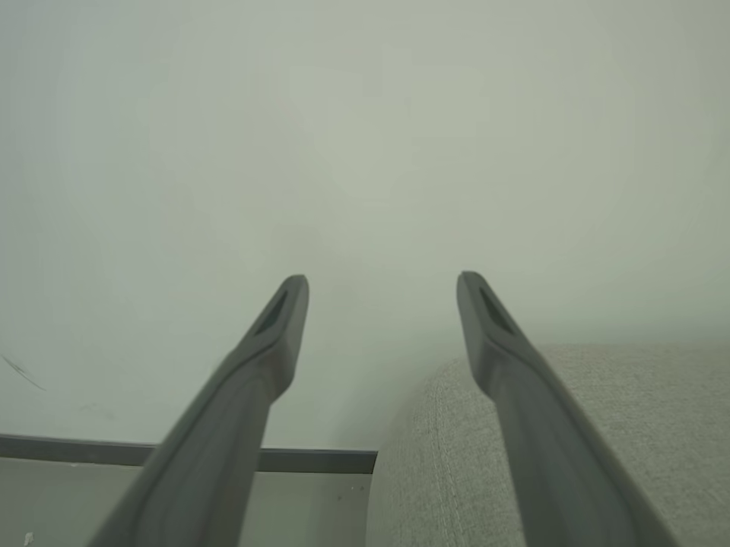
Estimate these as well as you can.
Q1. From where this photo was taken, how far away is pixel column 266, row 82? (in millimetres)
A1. 296 mm

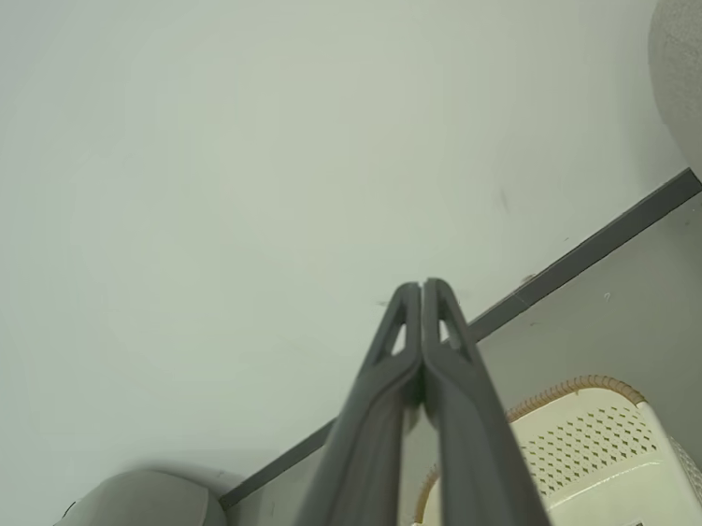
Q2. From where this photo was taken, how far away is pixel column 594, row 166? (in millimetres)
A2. 564 mm

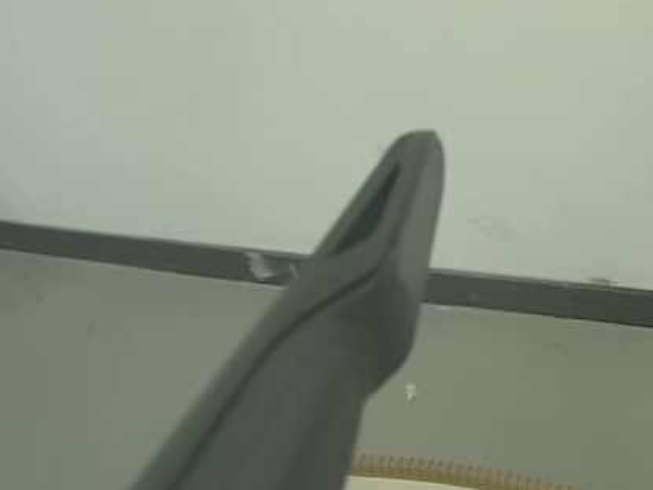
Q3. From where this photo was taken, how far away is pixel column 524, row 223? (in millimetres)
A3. 709 mm

